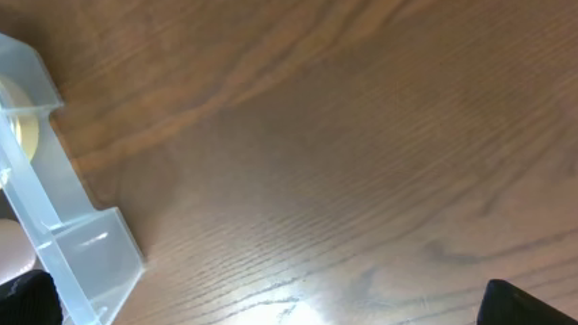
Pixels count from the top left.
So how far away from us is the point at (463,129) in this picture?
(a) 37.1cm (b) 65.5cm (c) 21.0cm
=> a
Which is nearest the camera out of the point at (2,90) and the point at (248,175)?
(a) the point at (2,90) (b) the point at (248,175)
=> a
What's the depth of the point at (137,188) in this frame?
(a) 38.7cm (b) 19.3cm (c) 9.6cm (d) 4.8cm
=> a
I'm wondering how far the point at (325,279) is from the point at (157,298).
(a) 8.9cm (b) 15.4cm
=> b
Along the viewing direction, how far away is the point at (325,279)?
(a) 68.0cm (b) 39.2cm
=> b
